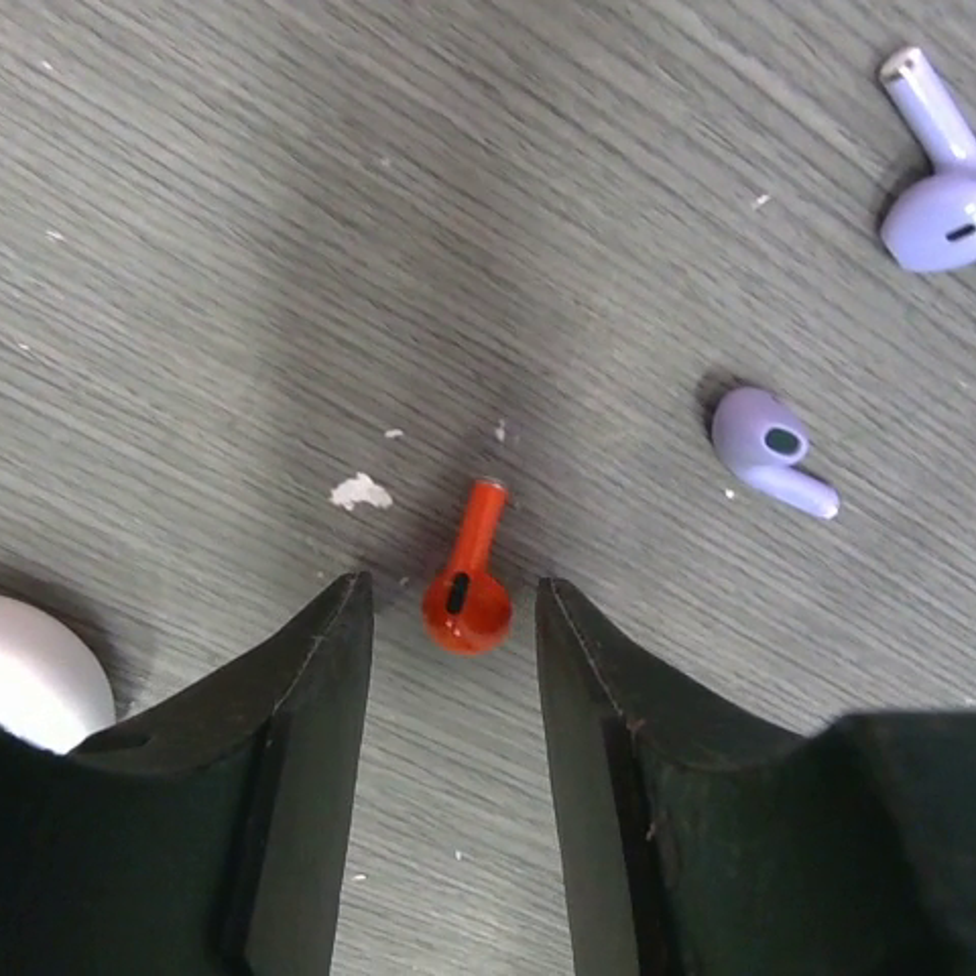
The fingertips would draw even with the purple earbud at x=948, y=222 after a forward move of 25 millimetres.
